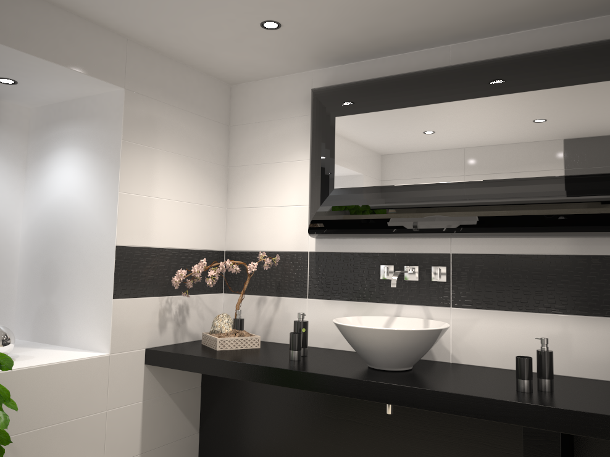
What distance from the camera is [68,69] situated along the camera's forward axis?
8.61 feet

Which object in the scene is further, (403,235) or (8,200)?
(8,200)

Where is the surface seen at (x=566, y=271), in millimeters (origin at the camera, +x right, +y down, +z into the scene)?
(1221, 198, 2573)

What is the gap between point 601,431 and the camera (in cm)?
189

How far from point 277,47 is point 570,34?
1.49 meters

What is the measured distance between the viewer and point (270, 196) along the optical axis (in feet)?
11.4

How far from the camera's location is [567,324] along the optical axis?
2558 mm

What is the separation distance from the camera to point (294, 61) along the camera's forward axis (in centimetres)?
323

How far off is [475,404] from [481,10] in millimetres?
1746

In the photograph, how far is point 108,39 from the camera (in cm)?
282

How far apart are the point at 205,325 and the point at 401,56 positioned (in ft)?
6.57

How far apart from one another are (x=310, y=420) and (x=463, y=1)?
7.37 feet

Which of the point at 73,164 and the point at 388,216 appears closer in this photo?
the point at 388,216

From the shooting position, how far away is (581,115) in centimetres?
234

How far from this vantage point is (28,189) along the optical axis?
3.29m

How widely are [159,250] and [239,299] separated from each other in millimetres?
544

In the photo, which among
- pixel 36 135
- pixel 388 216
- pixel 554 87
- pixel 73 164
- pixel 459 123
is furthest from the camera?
pixel 36 135

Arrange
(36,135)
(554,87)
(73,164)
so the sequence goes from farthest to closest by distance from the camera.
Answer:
(36,135) → (73,164) → (554,87)

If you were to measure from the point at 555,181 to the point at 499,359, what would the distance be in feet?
2.99

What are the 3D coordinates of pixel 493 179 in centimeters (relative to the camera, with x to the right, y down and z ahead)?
(86, -23, 251)

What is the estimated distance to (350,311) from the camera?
10.3 feet

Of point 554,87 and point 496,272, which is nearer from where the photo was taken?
point 554,87

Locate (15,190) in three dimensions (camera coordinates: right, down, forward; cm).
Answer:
(-173, -23, 326)
